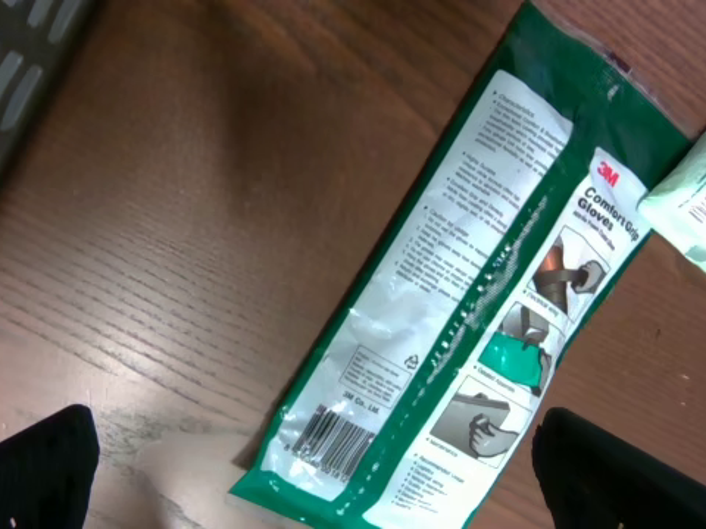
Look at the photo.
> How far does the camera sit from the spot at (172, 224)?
22.9cm.
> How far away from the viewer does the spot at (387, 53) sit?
24.1cm.
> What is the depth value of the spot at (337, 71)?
23.7cm.
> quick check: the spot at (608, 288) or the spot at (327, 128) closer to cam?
The spot at (327, 128).
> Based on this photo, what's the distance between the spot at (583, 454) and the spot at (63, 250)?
22.7cm.
